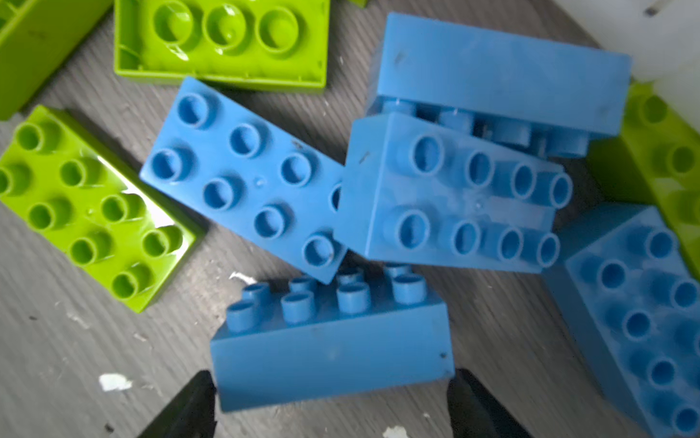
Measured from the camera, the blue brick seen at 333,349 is 9 cm away.
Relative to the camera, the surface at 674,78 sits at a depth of 8 cm.
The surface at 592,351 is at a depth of 12 cm.
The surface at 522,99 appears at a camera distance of 8 cm.
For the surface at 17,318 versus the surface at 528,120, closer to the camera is the surface at 528,120.
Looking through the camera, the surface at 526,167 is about 9 cm away.
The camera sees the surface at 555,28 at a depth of 11 cm.
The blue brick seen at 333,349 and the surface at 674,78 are 11 cm apart.
